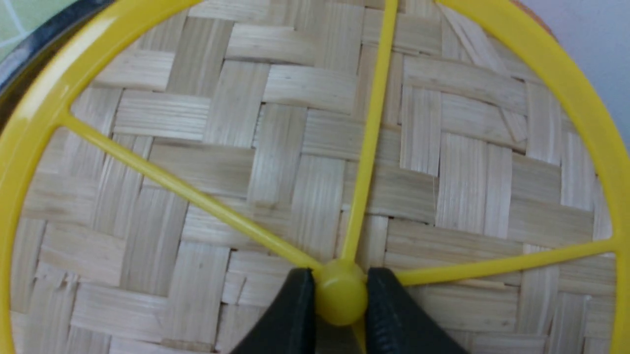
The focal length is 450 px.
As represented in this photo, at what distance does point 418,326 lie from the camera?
76 mm

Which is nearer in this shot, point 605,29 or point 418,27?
point 418,27

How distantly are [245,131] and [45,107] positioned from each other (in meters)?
0.051

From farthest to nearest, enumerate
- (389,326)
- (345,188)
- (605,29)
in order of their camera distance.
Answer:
(605,29)
(345,188)
(389,326)

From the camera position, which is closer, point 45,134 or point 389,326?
point 389,326

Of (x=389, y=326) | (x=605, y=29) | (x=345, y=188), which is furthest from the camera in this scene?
(x=605, y=29)

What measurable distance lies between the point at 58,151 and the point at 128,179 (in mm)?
21

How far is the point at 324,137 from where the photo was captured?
0.365 ft

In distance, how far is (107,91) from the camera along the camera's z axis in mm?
116

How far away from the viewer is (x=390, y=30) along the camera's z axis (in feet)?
0.389

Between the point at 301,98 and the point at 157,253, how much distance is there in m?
0.052

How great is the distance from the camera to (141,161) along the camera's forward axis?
10.9 cm

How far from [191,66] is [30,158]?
4.6cm

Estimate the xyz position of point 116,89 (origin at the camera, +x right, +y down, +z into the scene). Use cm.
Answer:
(-5.1, -2.4, 11.6)

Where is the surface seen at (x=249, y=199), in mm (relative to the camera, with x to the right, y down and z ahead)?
(-16, 4, 108)

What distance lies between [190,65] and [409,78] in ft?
0.189

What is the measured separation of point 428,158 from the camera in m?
0.113

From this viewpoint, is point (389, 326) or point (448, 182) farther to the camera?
point (448, 182)

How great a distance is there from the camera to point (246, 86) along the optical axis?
0.377 ft

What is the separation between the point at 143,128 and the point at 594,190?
0.385 feet

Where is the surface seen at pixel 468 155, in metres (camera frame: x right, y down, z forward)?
(0.039, -0.007, 0.114)

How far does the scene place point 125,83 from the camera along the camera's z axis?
0.383 ft

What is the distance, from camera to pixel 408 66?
4.64 inches
